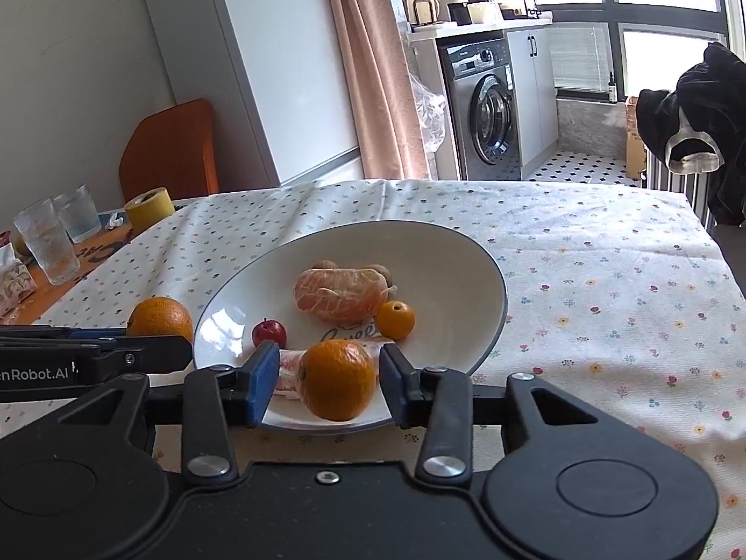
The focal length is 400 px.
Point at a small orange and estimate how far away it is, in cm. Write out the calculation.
Location: (395, 317)
Endpoints: (381, 306), (409, 334)
Size in pixels = sqrt((409 - 381)**2 + (334 - 306)**2) = 40 px
Actual size ~ 2.5 cm
Distance = focal length * actual size / size in pixels = 400 * 2.5 / 40 = 25.0 cm
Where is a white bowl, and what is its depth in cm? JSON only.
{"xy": [451, 283], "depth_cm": 27.1}
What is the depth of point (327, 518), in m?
0.05
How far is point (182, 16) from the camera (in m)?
1.04
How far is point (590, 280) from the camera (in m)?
0.25
